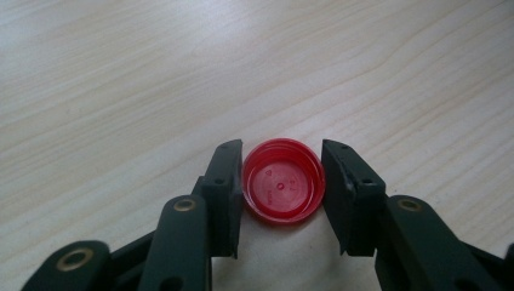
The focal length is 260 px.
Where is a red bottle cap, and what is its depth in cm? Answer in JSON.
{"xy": [283, 167], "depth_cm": 9.4}
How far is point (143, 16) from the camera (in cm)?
15.7
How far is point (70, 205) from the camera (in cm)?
10.7
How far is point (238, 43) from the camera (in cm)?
14.9
